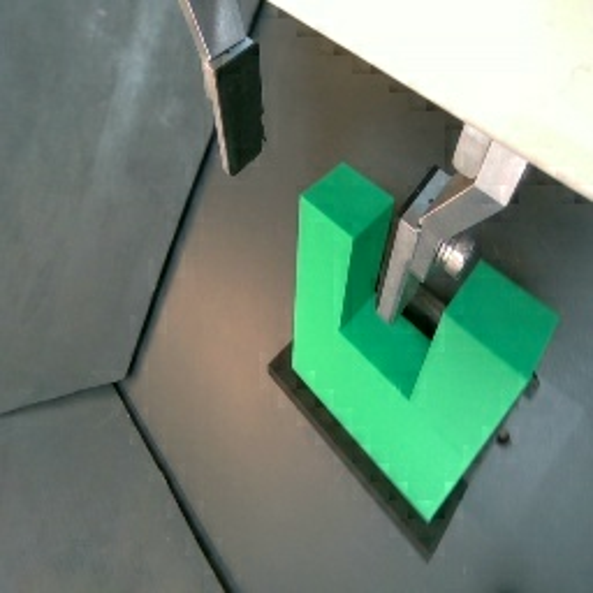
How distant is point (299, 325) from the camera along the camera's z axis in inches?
7.97

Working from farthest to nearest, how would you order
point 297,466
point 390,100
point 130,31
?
point 130,31
point 297,466
point 390,100

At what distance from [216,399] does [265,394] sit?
0.051 metres

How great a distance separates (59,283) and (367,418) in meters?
0.292

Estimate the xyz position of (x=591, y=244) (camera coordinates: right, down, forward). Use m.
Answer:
(0.150, -0.019, 0.178)

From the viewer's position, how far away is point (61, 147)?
0.981 ft

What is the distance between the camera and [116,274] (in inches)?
13.03

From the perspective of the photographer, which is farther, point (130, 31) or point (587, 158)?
point (130, 31)

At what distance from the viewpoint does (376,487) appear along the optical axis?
0.194m

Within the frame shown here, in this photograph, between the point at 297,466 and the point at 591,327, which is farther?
the point at 297,466

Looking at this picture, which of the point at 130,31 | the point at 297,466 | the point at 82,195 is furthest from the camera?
the point at 82,195

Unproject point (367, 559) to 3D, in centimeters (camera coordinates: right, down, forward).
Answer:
(5.0, 12.7, 23.1)

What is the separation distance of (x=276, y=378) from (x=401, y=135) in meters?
0.141

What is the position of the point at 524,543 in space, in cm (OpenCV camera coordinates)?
(12.3, 9.7, 18.7)

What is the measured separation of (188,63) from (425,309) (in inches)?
9.46

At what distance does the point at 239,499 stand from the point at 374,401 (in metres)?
0.159

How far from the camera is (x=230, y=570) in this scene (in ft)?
0.948

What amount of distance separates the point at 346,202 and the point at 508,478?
144 millimetres

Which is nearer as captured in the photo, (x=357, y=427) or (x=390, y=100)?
(x=357, y=427)

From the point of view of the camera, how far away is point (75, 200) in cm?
31.1

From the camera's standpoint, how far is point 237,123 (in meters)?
0.146

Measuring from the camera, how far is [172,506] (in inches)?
12.38

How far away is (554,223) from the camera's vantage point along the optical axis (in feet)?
0.610
